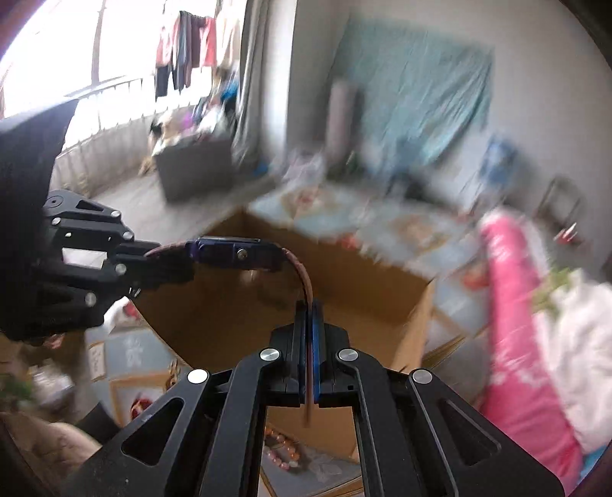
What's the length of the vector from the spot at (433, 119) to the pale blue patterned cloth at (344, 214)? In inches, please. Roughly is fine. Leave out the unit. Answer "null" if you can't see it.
60

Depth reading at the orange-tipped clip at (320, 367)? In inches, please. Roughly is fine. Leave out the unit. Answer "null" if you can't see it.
null

